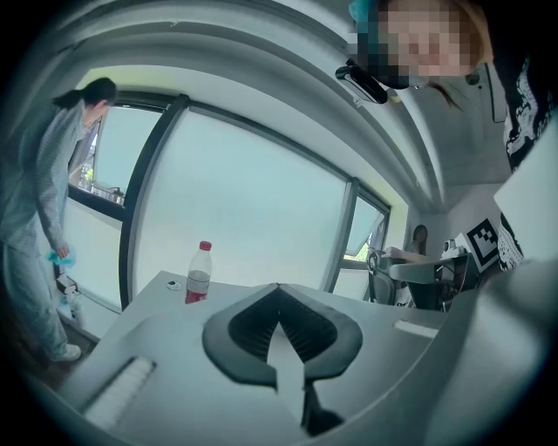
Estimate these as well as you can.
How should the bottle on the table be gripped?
Grip it gently around the middle and keep it upright so it doesn't tip or get crushed.

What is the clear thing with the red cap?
It is a plastic drink bottle with some liquid in it.

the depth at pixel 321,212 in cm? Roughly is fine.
117

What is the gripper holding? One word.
Nothing

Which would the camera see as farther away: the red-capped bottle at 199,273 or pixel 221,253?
pixel 221,253

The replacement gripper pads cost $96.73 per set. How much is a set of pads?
$96.73 per set

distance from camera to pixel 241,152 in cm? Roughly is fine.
86

